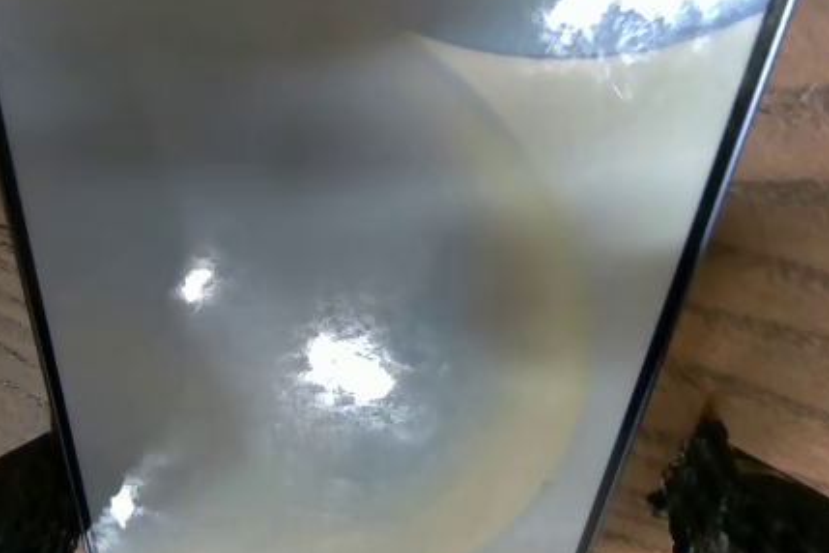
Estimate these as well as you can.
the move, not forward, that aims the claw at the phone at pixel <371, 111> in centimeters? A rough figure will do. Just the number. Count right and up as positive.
[0, 6]
